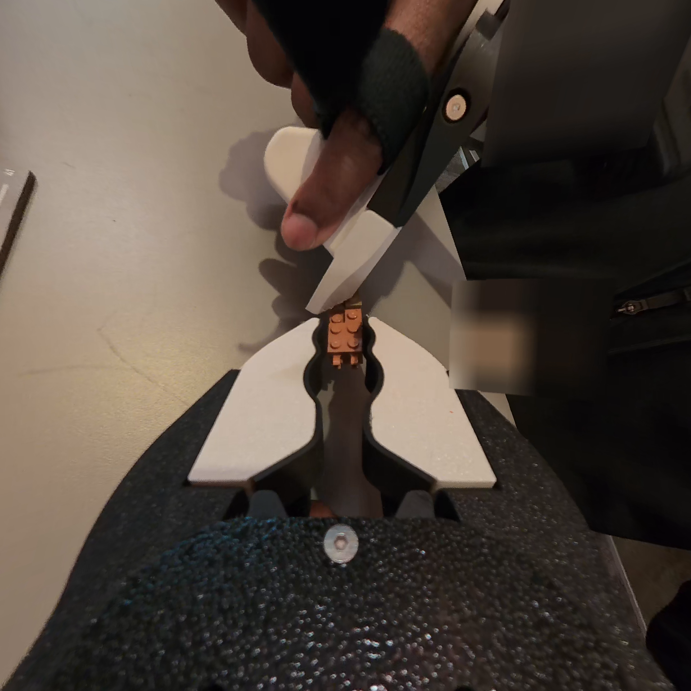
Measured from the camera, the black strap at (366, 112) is 8.6 cm away.
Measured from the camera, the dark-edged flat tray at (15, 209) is 12.0 cm away.
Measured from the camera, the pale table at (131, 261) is 13.6 cm away.
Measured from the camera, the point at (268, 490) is 6.4 cm away.
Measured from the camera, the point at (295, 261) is 17.6 cm away.
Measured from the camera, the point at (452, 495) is 6.0 cm away.
